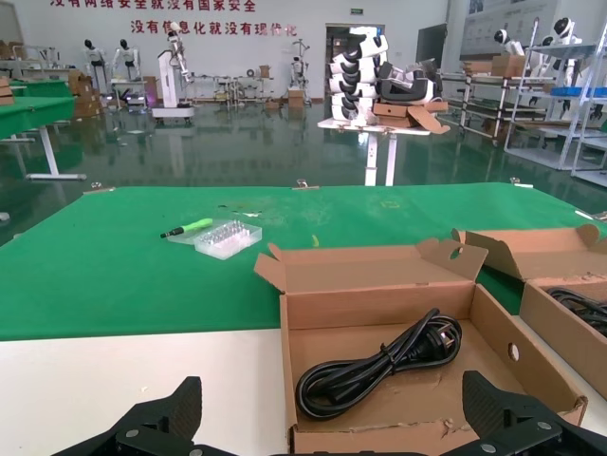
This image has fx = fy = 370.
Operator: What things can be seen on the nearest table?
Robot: The nearest table has a green mat, open cardboard boxes, black cables, a clear plastic case of small bits and a green-and-black pen-like tool.
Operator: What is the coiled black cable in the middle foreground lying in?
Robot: It is lying in an open brown cardboard box.
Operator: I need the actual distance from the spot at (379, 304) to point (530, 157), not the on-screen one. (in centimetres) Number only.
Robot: 440
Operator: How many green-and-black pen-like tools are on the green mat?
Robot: There is one green-and-black pen-like tool on the mat.
